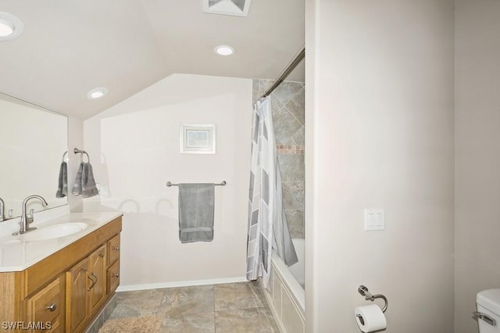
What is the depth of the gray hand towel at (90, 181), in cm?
223.6
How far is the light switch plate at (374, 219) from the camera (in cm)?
115.5
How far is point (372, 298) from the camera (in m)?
1.107
